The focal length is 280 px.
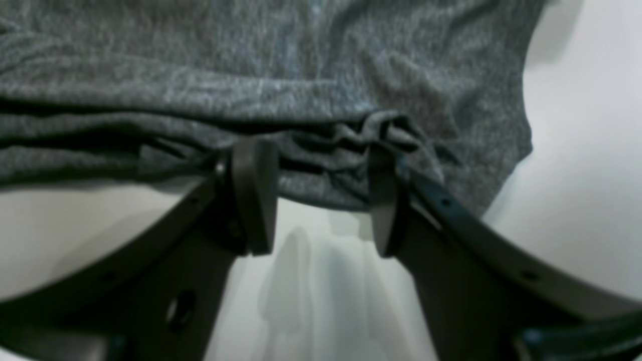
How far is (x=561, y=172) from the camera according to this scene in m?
0.184

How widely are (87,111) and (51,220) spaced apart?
0.057 metres

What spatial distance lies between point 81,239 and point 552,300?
0.597 feet

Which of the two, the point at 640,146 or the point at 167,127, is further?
the point at 640,146

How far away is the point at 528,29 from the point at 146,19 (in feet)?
0.843

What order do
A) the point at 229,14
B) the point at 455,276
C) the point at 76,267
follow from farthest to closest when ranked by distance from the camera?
the point at 229,14
the point at 76,267
the point at 455,276

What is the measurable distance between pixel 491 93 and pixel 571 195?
0.284 feet

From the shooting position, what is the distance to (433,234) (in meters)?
0.073

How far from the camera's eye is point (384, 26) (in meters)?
0.185

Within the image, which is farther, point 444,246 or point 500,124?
point 500,124

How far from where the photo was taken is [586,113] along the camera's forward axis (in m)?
0.197

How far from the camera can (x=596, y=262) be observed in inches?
6.82

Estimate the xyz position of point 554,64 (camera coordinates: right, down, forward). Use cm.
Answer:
(17.4, -8.6, 20.2)

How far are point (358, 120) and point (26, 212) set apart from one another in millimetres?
172

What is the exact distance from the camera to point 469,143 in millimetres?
171

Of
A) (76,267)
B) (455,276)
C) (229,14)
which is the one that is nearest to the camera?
(455,276)

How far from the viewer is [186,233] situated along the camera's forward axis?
0.066 metres

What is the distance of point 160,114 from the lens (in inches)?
5.40

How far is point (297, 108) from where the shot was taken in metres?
0.139

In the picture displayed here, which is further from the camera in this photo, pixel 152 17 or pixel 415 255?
pixel 152 17

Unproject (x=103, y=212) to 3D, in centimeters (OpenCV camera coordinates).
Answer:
(-11.2, 1.6, 14.0)

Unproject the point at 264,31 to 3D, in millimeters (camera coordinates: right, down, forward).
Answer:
(-36, -94, 173)

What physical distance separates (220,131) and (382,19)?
0.133m
